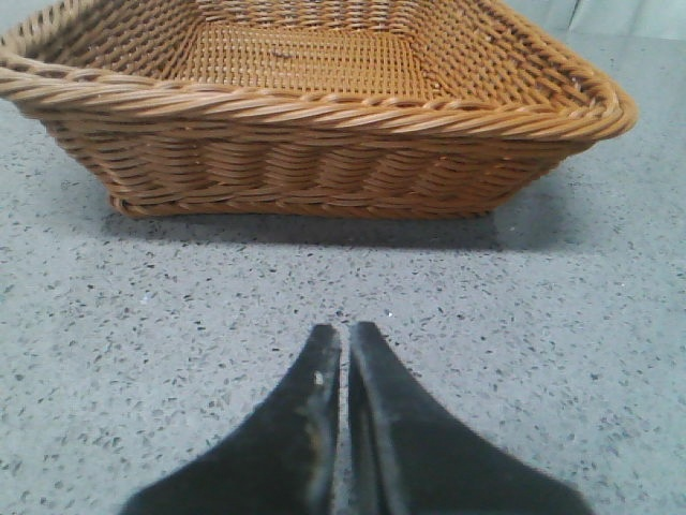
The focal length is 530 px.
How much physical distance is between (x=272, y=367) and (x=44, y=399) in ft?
0.212

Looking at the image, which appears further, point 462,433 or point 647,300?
point 647,300

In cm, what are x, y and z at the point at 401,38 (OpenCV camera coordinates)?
(4.8, -16.6, 44.5)

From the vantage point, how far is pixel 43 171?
0.250 m

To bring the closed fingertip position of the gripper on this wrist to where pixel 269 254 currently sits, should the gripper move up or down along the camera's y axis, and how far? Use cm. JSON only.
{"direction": "up", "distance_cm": 2.5}

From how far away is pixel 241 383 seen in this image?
16.1 cm

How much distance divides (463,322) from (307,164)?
0.269 feet

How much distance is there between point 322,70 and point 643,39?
0.430 metres

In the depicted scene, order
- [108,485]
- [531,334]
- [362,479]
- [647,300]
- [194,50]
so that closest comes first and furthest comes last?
[362,479] → [108,485] → [531,334] → [647,300] → [194,50]

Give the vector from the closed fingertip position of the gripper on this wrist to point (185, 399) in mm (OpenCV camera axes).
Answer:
(-46, 15, 39)

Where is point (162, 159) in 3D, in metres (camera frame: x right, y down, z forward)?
(-0.066, -0.028, 0.192)

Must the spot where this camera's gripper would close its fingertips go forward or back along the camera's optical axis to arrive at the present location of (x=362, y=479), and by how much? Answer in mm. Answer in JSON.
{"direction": "back", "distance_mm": 27}

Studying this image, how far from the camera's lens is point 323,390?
0.082 m

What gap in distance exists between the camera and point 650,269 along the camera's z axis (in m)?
0.230

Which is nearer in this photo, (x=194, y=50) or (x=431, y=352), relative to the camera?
(x=431, y=352)

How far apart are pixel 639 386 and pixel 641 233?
0.104 metres

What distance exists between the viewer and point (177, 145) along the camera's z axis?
0.186 m

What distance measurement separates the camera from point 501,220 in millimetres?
251

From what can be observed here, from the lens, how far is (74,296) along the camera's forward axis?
18.5 centimetres

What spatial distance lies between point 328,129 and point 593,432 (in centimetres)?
12.4

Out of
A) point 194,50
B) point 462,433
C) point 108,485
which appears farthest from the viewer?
point 194,50

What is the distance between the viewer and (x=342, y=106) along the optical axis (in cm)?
17.3

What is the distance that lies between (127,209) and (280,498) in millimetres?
194

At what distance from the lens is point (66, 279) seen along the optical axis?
0.192m

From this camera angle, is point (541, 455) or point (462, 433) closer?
point (462, 433)

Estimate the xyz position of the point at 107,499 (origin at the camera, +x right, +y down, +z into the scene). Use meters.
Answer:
(-0.058, 0.064, 0.131)

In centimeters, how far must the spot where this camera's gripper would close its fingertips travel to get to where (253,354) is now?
6.2
